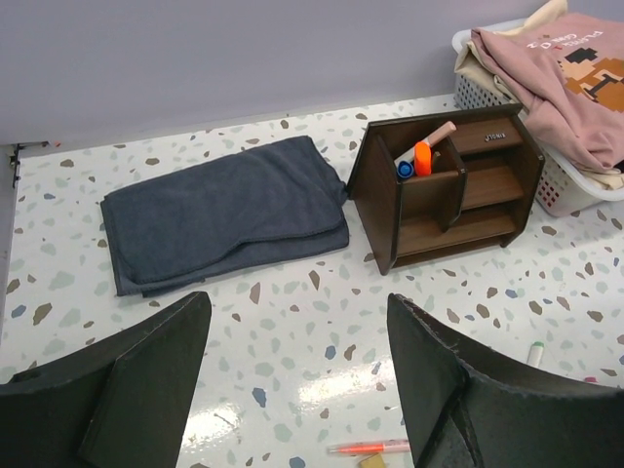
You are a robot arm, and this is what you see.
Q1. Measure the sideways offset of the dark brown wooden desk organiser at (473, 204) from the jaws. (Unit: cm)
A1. Best guess: 19 cm to the right.

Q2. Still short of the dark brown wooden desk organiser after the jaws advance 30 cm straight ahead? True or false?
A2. false

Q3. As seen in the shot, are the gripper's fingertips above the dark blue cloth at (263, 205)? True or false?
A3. False.

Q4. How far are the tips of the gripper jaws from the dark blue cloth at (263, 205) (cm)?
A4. It measures 37 cm.

